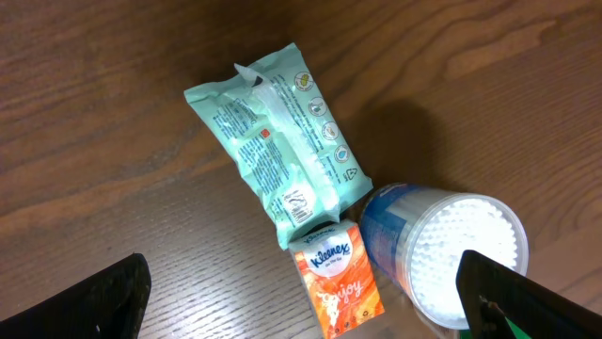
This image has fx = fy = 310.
### Give me the direct distance from point [545, 197] to point [398, 77]. [inches]
7.3 in.

### Is it point [207, 298] or point [545, 197] that's closer to the camera?
Point [207, 298].

### How far into the scene is point [566, 241], counting from the camera in inches?
11.5 in.

### Report the depth value at point [55, 265]. [inches]
8.2 in.

### At what distance from the camera does point [328, 116] appear in inches?
8.1 in.

### Please compute the straight-line distance between point [328, 116] and point [566, 241]. [inches]
10.8 in.

